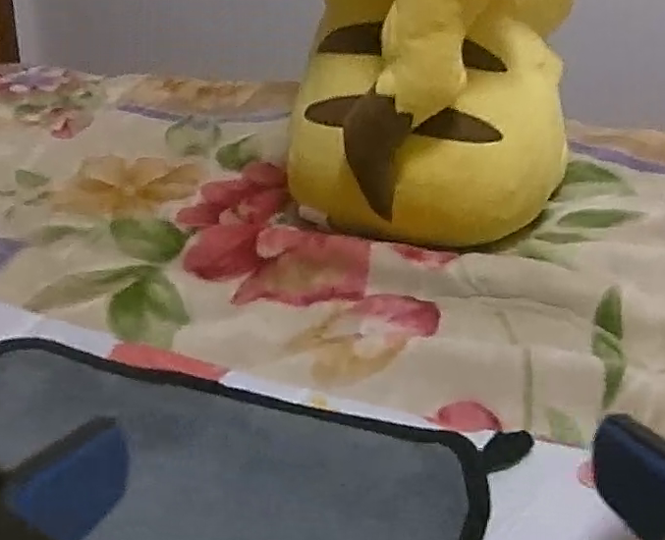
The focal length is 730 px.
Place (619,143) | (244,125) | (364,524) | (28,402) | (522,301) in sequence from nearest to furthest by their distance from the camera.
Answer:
1. (364,524)
2. (28,402)
3. (522,301)
4. (619,143)
5. (244,125)

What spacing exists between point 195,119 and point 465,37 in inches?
16.51

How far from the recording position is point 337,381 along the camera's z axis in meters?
0.45

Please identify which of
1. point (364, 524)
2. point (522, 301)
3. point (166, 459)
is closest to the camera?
point (364, 524)

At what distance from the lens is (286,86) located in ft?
2.91

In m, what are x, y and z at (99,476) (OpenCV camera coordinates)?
(-0.041, 0.036, 0.119)

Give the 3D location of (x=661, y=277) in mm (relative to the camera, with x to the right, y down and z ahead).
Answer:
(261, 7, 536)

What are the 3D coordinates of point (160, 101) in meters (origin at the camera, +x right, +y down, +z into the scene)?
(-0.215, -0.208, 0.872)

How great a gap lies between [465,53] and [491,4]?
0.149 feet

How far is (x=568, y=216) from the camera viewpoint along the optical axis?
0.62 meters

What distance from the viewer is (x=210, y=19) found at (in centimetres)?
165.5

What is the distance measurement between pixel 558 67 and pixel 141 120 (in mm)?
481

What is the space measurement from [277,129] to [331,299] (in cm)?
30.7

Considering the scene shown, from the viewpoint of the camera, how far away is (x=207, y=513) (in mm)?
317

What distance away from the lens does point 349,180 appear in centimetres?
55.7

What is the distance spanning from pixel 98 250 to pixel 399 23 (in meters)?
0.30

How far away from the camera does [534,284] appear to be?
1.740 ft

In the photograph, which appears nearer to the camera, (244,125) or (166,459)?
(166,459)

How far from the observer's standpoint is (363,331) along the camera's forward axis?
0.49 meters

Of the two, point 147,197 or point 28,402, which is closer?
point 28,402

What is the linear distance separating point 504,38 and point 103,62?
4.935ft

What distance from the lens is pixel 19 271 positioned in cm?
55.8

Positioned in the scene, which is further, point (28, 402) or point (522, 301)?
point (522, 301)
